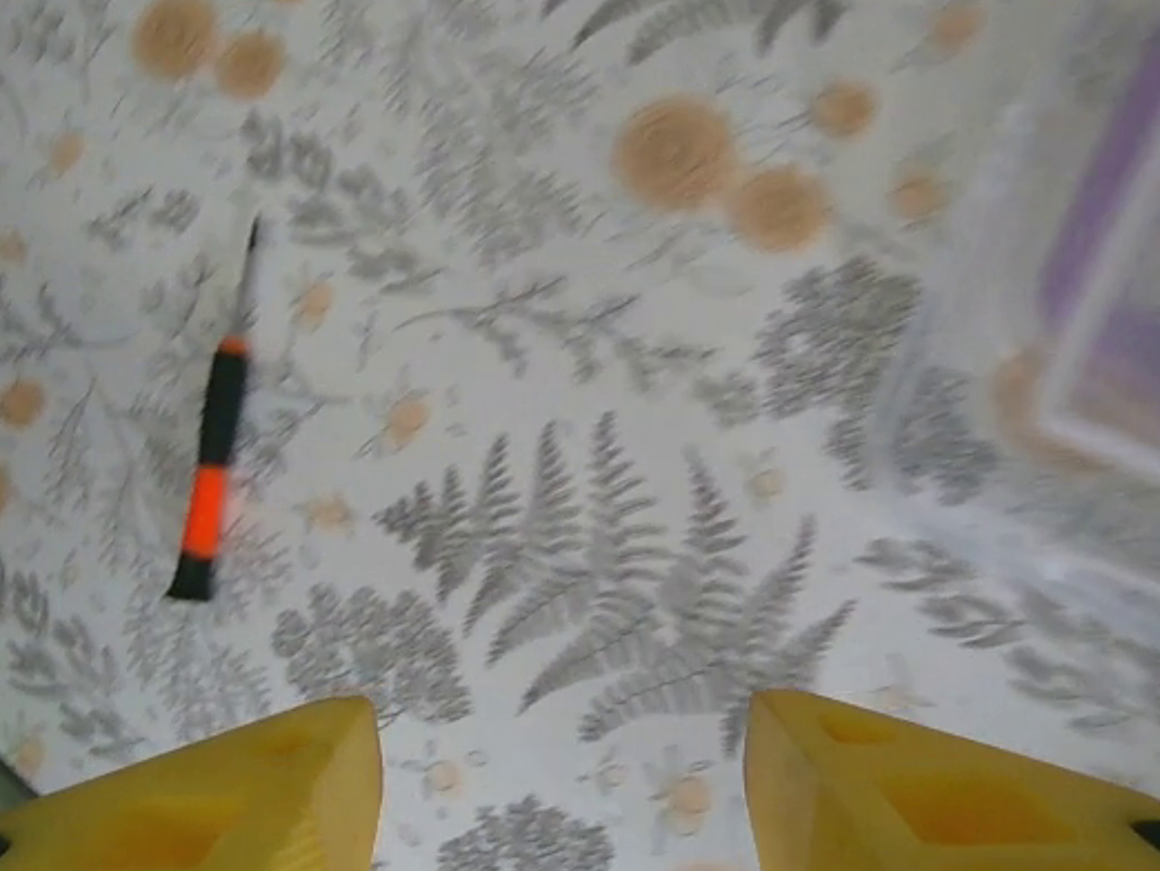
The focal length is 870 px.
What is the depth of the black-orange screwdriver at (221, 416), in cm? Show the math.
Real size ≈ 14.2 cm
Opposite edges: (188, 598), (258, 223)
Size in the image = sqrt((258 - 188)^2 + (598 - 223)^2) = 381 px
Distance from the camera = focal length * real size / size in the image = 870 * 14.2 / 381 = 32.4 cm
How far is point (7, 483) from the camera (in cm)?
34.3
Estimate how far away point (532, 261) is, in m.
0.30
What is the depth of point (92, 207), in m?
0.35
